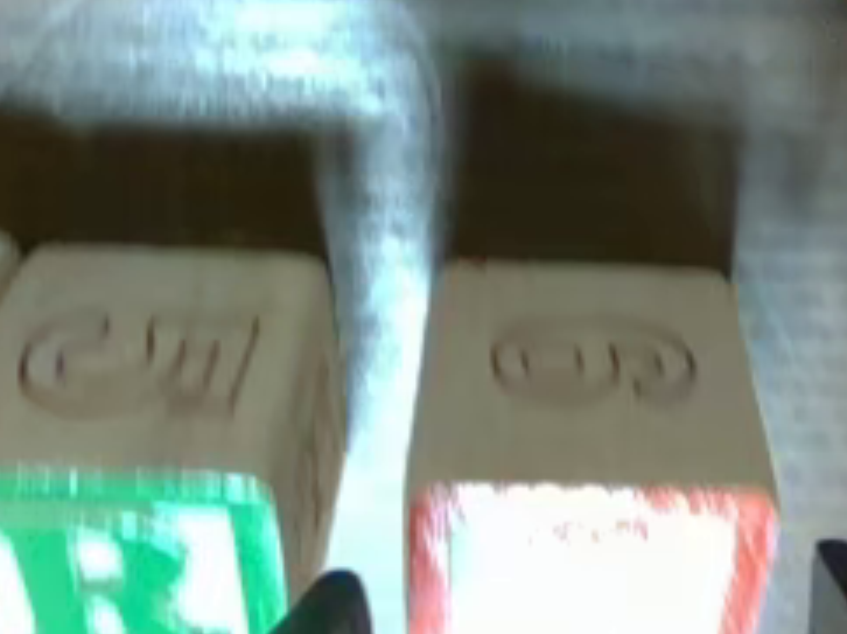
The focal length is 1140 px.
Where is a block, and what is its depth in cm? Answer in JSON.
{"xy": [589, 464], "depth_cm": 9.2}
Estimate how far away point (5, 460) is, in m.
0.088
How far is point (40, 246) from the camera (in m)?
0.111
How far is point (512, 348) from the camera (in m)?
0.103
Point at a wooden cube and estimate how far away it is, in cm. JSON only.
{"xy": [117, 474], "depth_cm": 8.7}
